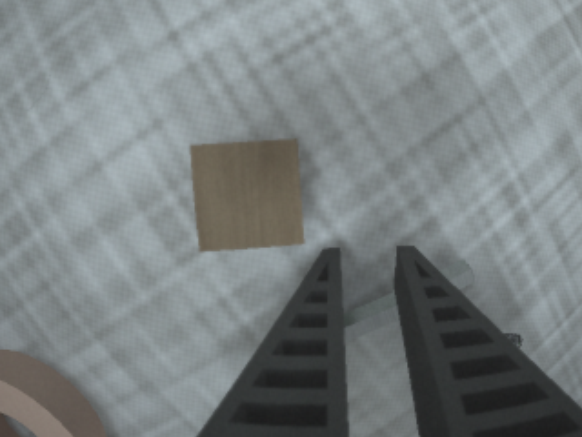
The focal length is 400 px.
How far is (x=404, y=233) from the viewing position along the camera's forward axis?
122 mm

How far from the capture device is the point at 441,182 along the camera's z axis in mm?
120

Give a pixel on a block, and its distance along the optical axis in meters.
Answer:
(248, 195), 0.090 meters

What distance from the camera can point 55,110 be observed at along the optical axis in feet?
0.34

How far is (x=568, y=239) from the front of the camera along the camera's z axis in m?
0.13

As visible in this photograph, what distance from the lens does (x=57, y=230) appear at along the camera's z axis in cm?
11.1

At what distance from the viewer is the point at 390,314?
11.7cm
